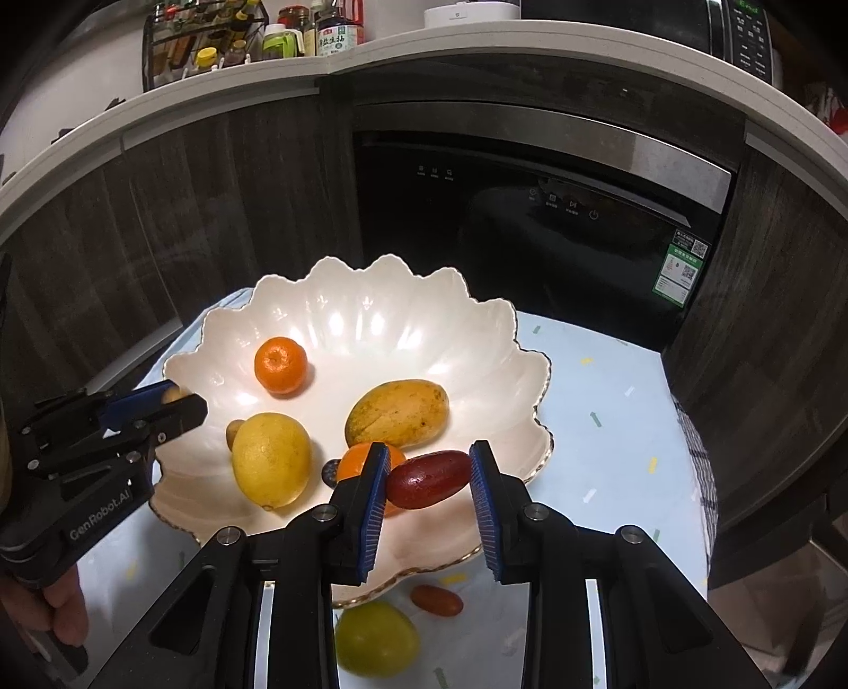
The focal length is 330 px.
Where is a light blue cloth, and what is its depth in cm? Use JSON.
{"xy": [610, 424], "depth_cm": 24.1}
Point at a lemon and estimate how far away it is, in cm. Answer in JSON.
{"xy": [272, 459], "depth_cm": 16.7}
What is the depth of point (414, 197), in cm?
48.9
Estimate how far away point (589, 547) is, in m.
0.063
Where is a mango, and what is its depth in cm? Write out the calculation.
Pixel: (398, 414)
Edge pixels: (346, 421), (449, 410)
Size in pixels = sqrt((449 - 346)^2 + (421 - 410)^2) = 104 px
Actual size: about 7.0 cm
Distance from the camera = focal length * actual size / size in pixels = 330 * 7.0 / 104 = 22.2 cm
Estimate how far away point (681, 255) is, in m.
0.265
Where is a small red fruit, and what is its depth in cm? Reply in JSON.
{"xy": [438, 599], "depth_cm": 14.9}
